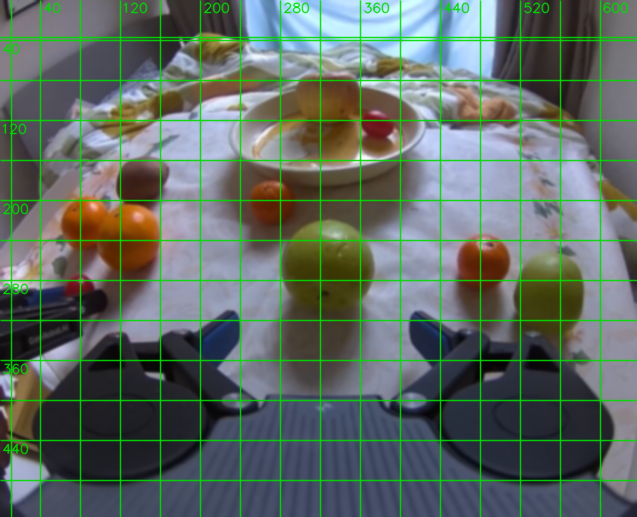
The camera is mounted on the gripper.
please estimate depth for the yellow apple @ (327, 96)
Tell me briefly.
It's roughly 11.1 in from the lens.

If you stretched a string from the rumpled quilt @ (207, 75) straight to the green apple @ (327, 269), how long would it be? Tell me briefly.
My estimate is 43.8 in.

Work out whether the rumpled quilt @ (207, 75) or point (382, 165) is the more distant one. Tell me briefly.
The rumpled quilt @ (207, 75) is farther.

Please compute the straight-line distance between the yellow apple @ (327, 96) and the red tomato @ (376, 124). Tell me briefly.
The distance is about 2.3 in.

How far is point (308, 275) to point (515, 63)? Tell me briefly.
Best guess: 54.7 in.

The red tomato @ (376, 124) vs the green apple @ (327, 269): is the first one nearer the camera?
Nope

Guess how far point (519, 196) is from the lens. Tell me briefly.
Somewhere near 9.3 in.

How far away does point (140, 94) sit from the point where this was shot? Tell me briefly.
I'd estimate 35.1 in.

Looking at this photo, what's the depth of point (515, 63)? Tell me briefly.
Roughly 35.6 in from the viewpoint.

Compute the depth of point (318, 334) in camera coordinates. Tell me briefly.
That's 6.7 in.

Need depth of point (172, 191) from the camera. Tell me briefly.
It's roughly 11.0 in from the lens.

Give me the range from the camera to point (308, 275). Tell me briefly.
I'd say 6.2 in.

